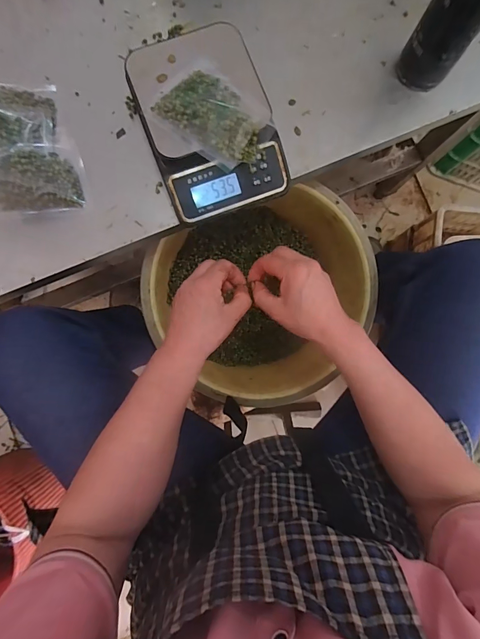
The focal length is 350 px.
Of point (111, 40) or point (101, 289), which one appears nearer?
point (111, 40)

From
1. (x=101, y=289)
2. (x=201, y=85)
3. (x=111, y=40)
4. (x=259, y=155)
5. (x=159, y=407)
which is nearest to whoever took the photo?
(x=159, y=407)

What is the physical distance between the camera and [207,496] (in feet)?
1.285

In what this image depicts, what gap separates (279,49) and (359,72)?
0.115 m

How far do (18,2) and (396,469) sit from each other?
2.484 feet

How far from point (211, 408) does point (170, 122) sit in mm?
514

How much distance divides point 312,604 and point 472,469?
217mm

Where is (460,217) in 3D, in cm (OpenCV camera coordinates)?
(45.0, -20.8, 71.0)

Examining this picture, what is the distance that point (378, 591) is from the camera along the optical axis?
0.735 ft

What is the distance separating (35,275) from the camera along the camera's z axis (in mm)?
444

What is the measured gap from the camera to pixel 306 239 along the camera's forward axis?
0.659 metres

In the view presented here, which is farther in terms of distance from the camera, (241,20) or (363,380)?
(241,20)

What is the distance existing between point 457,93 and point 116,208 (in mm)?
490

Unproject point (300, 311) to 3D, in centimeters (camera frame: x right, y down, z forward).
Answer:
(6.5, -0.9, 37.1)

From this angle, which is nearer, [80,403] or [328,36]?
[80,403]

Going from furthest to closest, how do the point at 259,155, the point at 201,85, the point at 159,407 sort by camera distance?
the point at 259,155, the point at 201,85, the point at 159,407

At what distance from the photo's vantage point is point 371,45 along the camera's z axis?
489 millimetres

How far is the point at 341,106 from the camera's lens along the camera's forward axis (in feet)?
1.565

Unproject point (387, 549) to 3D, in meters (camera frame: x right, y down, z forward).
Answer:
(0.112, 0.174, 0.263)

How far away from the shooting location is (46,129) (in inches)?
17.65

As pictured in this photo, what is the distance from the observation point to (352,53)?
1.596 feet

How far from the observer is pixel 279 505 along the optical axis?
35.0 cm

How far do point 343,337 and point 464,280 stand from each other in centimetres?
18.3
